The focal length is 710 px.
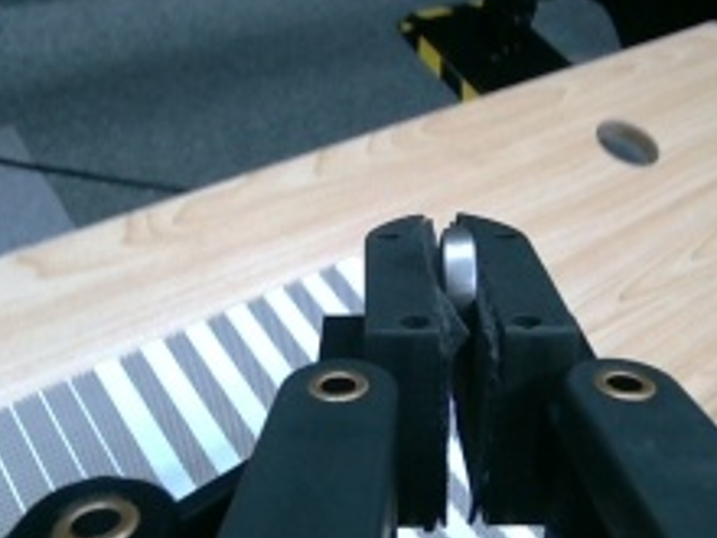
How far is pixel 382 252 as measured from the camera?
0.345 ft

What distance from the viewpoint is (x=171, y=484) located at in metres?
0.30

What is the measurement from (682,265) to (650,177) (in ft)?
0.27

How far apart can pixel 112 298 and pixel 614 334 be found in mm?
272

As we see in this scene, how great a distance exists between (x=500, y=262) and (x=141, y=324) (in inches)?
11.05

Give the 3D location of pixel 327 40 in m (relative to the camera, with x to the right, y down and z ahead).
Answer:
(-0.070, -0.535, 1.698)

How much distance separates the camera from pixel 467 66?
164.0 cm

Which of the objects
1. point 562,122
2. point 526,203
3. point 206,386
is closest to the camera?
point 206,386

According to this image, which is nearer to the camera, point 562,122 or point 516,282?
point 516,282

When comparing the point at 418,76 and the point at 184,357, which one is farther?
the point at 418,76

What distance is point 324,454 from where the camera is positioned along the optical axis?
65 mm

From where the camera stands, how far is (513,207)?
451 mm

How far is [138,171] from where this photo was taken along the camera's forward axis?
1334 mm

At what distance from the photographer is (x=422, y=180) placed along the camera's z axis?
451 mm

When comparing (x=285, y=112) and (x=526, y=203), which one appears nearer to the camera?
(x=526, y=203)

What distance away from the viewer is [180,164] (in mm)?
1362

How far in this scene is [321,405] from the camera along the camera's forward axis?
0.237 ft

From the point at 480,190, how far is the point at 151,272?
210 millimetres

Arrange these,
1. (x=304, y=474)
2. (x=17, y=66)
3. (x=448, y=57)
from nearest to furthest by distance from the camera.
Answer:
1. (x=304, y=474)
2. (x=17, y=66)
3. (x=448, y=57)

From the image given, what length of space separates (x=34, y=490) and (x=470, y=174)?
0.31 m

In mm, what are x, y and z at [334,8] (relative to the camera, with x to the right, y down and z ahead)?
(-58, -644, 1790)

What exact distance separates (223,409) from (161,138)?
115.6 cm

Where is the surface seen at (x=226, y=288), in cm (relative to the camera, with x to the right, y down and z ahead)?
(-6.8, 1.1, 37.3)
